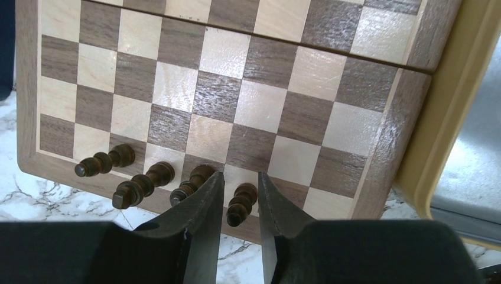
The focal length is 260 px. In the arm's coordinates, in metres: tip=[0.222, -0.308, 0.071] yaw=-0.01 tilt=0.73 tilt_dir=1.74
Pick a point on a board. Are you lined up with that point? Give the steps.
Board: pixel (246, 103)
Where the gripper would land, going straight down: (249, 164)
Error right in the image ~ -0.001 m
Error up in the image ~ 0.042 m
Image right, in the arm's axes = (cos(yaw), sin(yaw)) = (cos(-0.01), sin(-0.01)) = (1.000, -0.010)
Image up, in the arm's axes = (-sin(yaw), cos(yaw)) = (0.010, 1.000)
Move = error right * image right + error up * image up = -0.001 * (1.000, -0.010) + 0.042 * (0.010, 1.000) = (-0.001, 0.042) m
New position = tip + move = (0.222, -0.308) + (-0.001, 0.042) = (0.221, -0.266) m
Length of the move = sqrt((-0.001)**2 + 0.042**2) = 0.042 m
Lined up (within 0.02 m)? 0.042 >= 0.02, so no
